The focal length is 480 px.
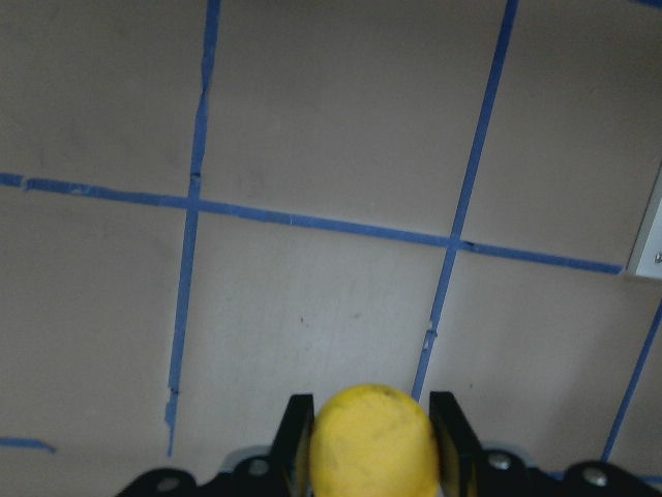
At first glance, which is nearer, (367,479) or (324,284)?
(367,479)

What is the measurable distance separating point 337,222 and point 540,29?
0.788 feet

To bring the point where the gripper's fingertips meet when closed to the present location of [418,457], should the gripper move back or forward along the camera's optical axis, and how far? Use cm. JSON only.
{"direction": "back", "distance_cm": 2.7}

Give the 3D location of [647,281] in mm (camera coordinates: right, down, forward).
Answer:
(325, 34, 497)

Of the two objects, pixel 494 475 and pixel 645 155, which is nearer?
pixel 494 475

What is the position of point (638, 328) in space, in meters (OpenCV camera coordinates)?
(0.327, 0.086, 0.512)

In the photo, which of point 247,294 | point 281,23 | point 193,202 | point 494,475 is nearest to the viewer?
point 494,475

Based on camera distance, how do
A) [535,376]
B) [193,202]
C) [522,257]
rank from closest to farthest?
[193,202] < [522,257] < [535,376]

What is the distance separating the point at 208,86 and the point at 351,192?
0.147 meters

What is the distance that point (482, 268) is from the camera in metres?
0.467

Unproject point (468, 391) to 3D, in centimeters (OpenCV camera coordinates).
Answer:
(14.1, 15.0, 50.3)

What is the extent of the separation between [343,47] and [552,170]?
224mm

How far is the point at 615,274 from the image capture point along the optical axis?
0.490m

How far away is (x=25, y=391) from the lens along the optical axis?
1.419 feet

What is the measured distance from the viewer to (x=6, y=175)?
1.253 ft

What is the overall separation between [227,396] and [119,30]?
32.9cm

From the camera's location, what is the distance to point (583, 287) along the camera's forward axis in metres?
0.489

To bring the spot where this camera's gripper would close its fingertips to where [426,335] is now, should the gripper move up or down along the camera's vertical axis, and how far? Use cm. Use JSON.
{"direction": "down", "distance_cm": 2.9}

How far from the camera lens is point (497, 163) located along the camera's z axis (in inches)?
17.32

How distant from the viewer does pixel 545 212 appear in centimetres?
46.0

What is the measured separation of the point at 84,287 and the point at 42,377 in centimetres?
9.6

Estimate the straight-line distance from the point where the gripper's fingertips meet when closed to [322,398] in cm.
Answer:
33.3

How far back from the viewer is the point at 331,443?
133mm

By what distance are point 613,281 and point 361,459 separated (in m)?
0.458

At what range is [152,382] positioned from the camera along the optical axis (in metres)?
0.448

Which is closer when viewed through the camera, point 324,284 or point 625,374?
point 324,284

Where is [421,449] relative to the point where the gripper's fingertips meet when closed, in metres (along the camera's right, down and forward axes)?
(0.013, -0.001, -0.026)
